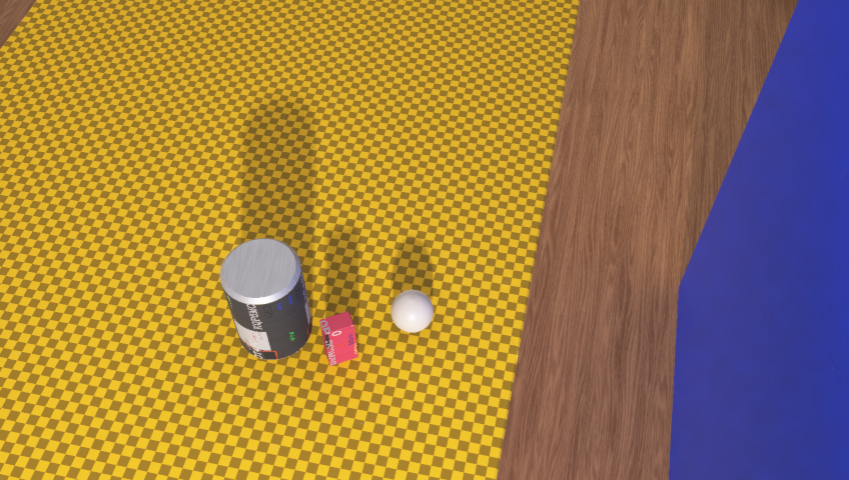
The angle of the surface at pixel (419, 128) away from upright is 90°.
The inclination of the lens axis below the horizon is 53°.
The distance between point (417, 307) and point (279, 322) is 0.135 m.
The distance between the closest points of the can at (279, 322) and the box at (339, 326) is 0.020 m.
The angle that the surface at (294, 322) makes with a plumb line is 0°.
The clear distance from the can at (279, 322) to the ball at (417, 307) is 0.080 m.
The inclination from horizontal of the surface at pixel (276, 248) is 1°.
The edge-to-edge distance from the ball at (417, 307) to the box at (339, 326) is 0.043 m.
